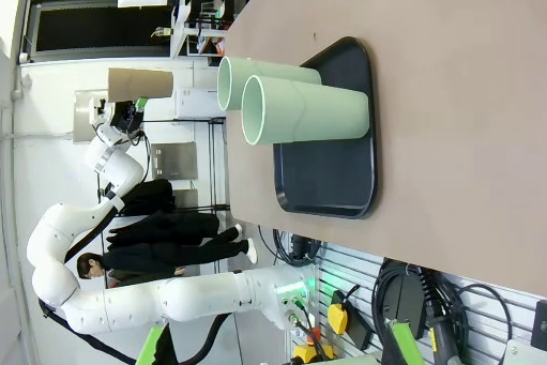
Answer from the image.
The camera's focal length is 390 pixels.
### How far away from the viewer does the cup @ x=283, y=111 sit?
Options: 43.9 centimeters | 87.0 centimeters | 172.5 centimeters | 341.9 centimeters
43.9 centimeters

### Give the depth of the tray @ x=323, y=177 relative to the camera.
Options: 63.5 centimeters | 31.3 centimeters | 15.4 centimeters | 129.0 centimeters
63.5 centimeters

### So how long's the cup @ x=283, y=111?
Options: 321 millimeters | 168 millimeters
168 millimeters

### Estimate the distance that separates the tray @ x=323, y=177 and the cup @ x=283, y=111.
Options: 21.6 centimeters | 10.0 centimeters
21.6 centimeters

